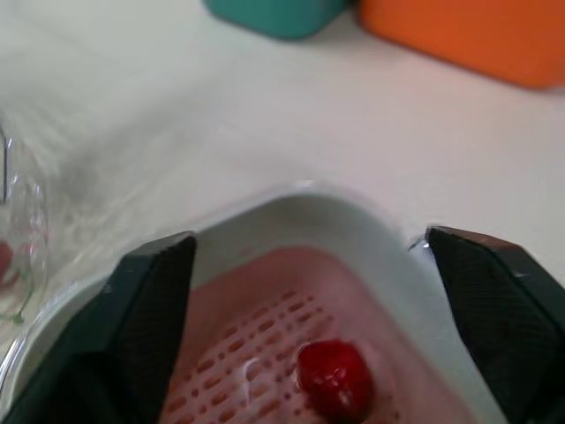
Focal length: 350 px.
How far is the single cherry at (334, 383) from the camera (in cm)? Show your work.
True size ≈ 2.9 cm
Endpoints: (309, 398), (366, 366)
Apparent size = √((366 - 309)² + (398 - 366)²) = 65 px
Distance = focal length · true size / apparent size = 350 · 2.9 / 65 = 15.6 cm
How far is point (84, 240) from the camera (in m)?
0.221
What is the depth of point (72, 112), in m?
0.295
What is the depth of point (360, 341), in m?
0.165
